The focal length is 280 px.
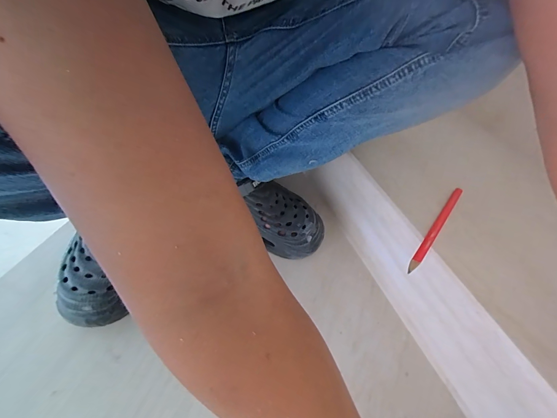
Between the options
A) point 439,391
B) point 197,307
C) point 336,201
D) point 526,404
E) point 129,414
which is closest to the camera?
point 197,307

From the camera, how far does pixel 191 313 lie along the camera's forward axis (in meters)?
0.149

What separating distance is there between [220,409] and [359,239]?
399mm

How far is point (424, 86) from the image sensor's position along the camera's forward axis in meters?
0.276

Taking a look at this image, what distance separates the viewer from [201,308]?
0.153m

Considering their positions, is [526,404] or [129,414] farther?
[129,414]

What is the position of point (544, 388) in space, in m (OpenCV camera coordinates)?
(0.241, 0.163, 0.252)

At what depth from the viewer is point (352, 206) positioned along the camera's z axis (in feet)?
1.627

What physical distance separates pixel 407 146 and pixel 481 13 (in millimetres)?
238

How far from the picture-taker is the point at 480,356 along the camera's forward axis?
31.6cm

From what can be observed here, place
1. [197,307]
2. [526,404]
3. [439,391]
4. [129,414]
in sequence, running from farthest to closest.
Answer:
[439,391] → [129,414] → [526,404] → [197,307]

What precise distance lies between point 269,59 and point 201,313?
292 millimetres

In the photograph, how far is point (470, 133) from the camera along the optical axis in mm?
475

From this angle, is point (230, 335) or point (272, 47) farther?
point (272, 47)

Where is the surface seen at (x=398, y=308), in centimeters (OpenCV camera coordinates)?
(19.4, 16.0, 44.8)

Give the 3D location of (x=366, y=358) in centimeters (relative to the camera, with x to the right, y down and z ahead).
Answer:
(13.0, 22.1, 41.1)

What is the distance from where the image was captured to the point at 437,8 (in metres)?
0.239

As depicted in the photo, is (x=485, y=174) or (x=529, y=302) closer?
(x=529, y=302)

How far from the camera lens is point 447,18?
0.235 metres

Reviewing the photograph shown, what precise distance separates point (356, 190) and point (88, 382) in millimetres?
468

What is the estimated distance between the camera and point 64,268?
40.2 centimetres

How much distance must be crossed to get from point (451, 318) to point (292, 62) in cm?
36.8

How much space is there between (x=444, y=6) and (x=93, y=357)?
57.2 cm
